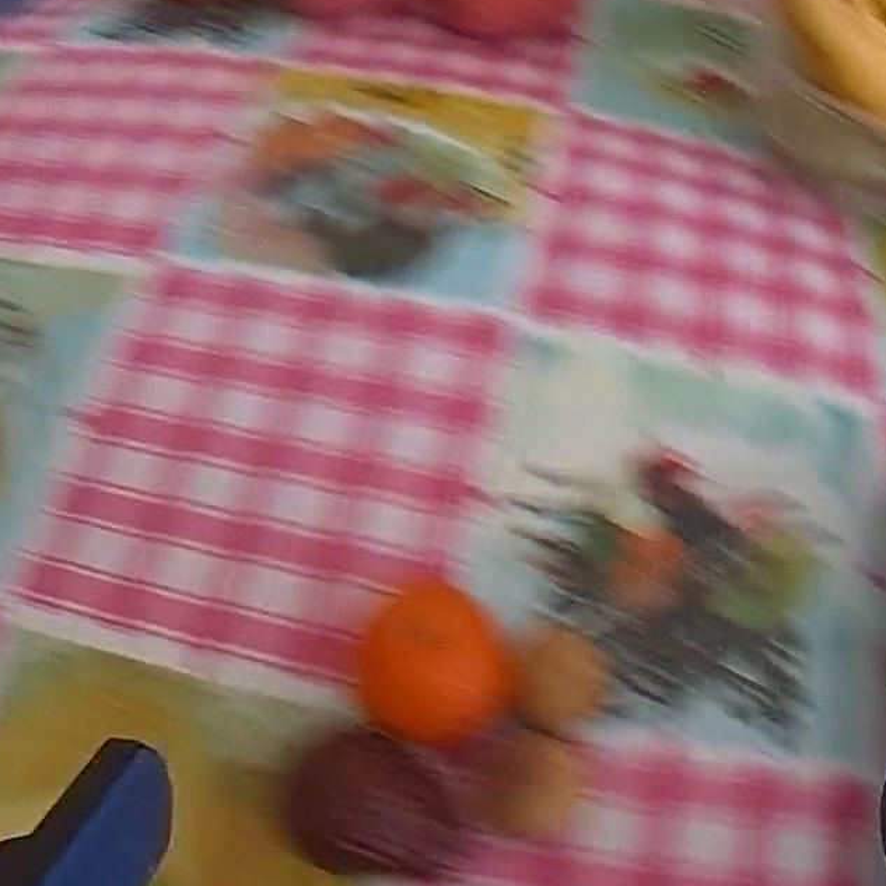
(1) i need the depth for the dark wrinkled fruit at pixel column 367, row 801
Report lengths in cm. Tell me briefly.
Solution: About 17.3 centimetres.
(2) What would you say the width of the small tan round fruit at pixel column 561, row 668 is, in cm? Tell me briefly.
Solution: About 2.2 centimetres.
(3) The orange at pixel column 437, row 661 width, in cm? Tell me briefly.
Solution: I'd put it at 3.5 centimetres.
